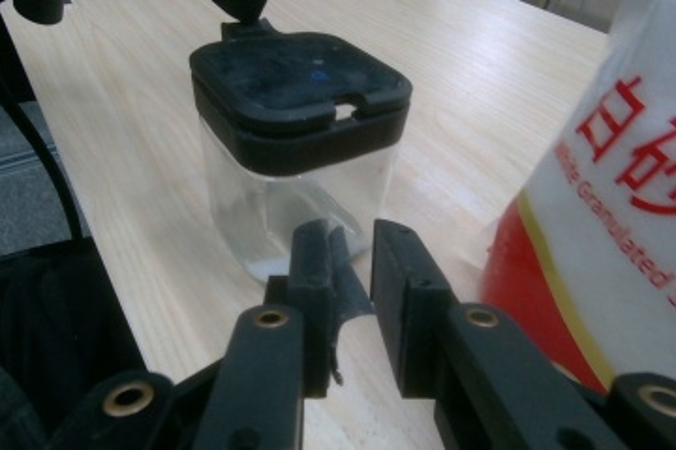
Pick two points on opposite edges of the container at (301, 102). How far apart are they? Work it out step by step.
Real span: about 8.3 cm
Edge pixels: (205, 158), (400, 131)
Span in the image = sqrt((400 - 205)^2 + (158 - 131)^2) = 197 px
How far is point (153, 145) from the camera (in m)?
0.27
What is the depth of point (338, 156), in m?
0.15
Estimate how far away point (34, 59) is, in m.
0.33
